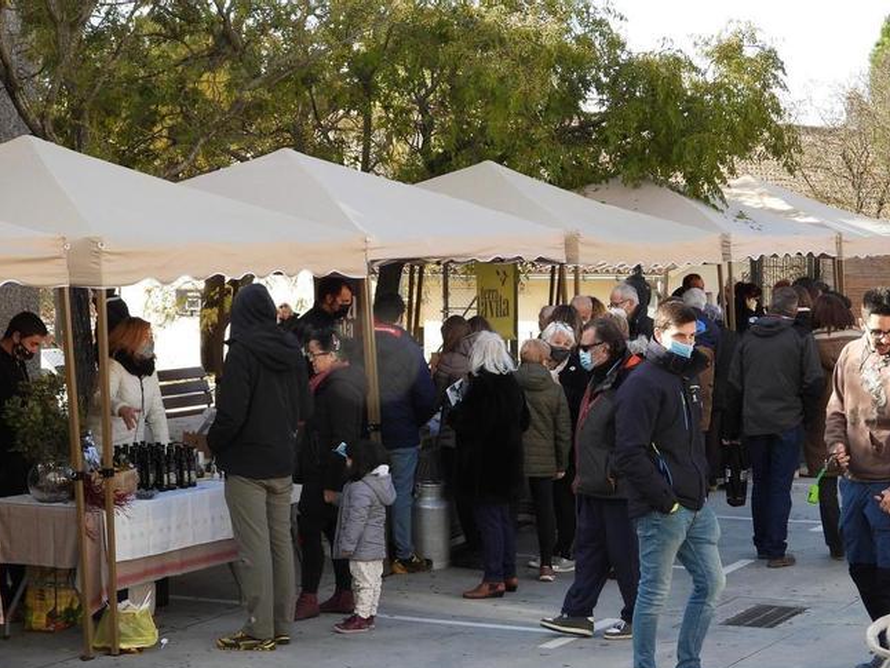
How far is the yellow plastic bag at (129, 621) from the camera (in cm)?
825.8
